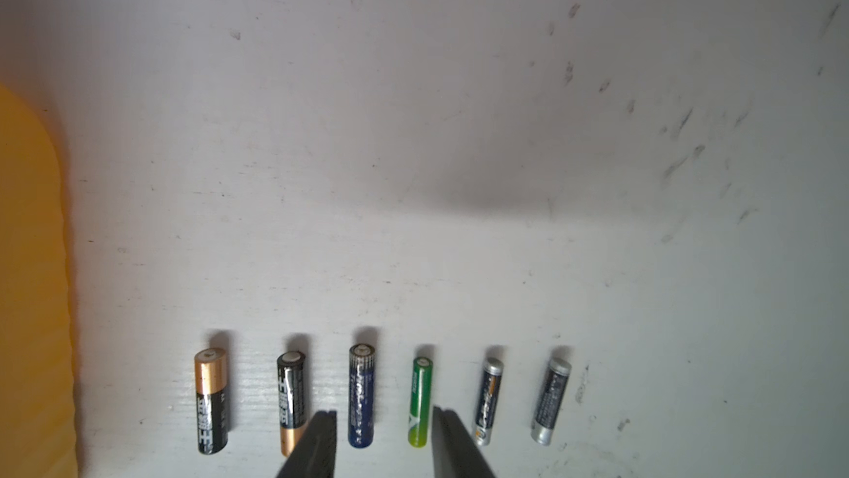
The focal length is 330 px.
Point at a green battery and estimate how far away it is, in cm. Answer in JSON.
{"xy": [421, 396], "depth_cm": 16.6}
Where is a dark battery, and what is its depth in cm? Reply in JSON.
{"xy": [362, 351], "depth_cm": 16.2}
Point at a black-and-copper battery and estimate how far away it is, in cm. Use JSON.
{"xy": [212, 357], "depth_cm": 15.9}
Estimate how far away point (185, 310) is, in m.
0.165
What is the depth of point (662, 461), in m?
0.184
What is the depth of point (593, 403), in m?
0.178
